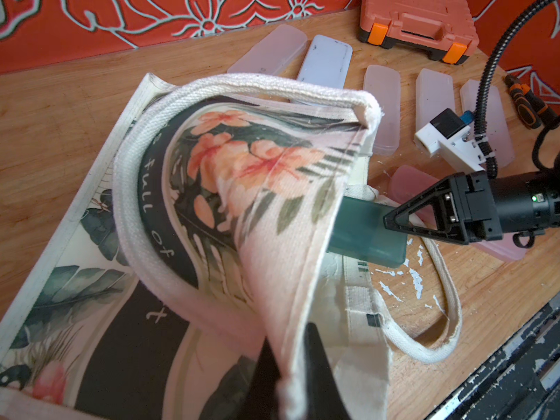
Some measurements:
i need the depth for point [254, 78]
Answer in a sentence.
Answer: Point [254, 78] is at a depth of 18.3 centimeters.
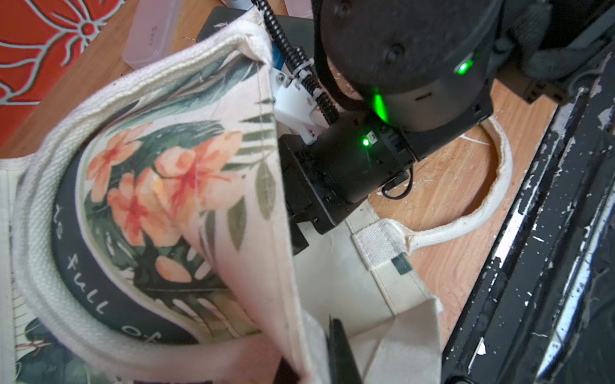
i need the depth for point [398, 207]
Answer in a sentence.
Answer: Point [398, 207] is at a depth of 25.6 centimeters.
